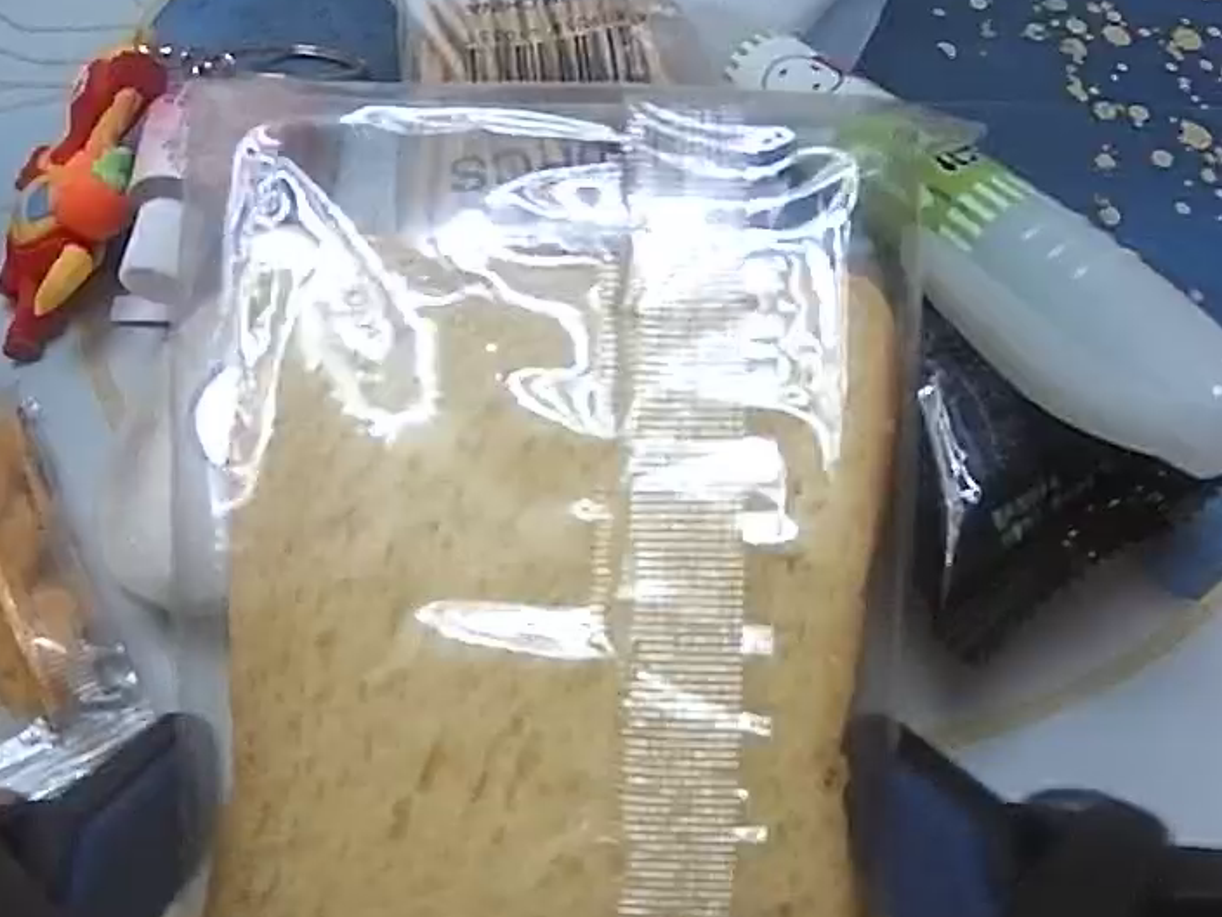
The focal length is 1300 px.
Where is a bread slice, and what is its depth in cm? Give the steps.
Pixel: (528, 836)
Edge pixels: (229, 650), (850, 691)
Span in pixels = √((850 − 229)² + (691 − 650)²) = 622 px
Actual span ≈ 6.1 cm
Distance = focal length × actual span ÷ span in pixels = 1300 × 6.1 ÷ 622 = 12.7 cm
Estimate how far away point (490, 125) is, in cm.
13.3
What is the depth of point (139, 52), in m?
0.21
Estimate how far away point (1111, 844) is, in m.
0.08
